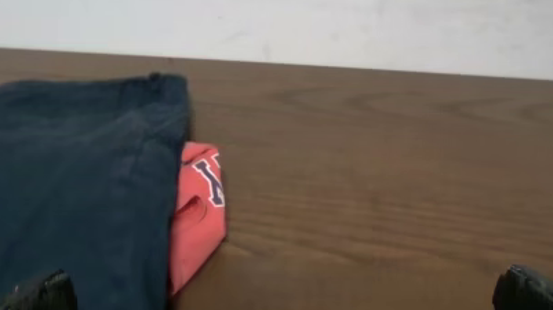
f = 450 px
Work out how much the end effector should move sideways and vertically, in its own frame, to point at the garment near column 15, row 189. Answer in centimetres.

18.0 centimetres to the left; 9.1 centimetres down

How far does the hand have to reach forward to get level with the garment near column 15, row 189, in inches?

7.0 inches

